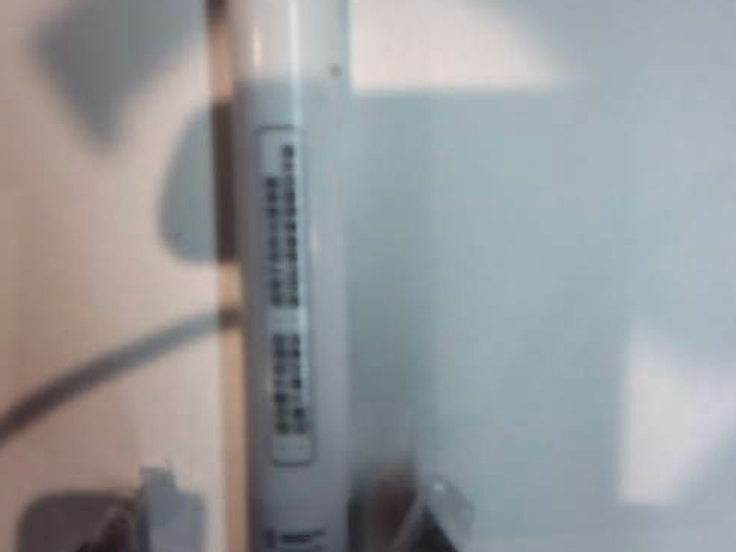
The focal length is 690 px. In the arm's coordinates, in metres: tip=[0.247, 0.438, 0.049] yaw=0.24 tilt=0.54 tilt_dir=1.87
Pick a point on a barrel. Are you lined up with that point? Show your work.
Barrel: pixel (292, 324)
Spot straight below the gripper: (278, 498)
Error right in the image ≈ 0.002 m
Error up in the image ≈ 0.025 m
Image right, in the arm's axes = (cos(yaw), sin(yaw)) = (cos(0.24), sin(0.24)) = (0.971, 0.238)
Image up, in the arm's axes = (-sin(yaw), cos(yaw)) = (-0.238, 0.971)
Move = error right · image right + error up · image up = 0.002 · (0.971, 0.238) + 0.025 · (-0.238, 0.971) = (-0.004, 0.025) m
New position = tip + move = (0.247, 0.438) + (-0.004, 0.025) = (0.243, 0.463) m
Distance to move = √((-0.004)² + 0.025²) = 0.025 m
Lined up (within 0.02 m)? 0.025 ≥ 0.02, so no
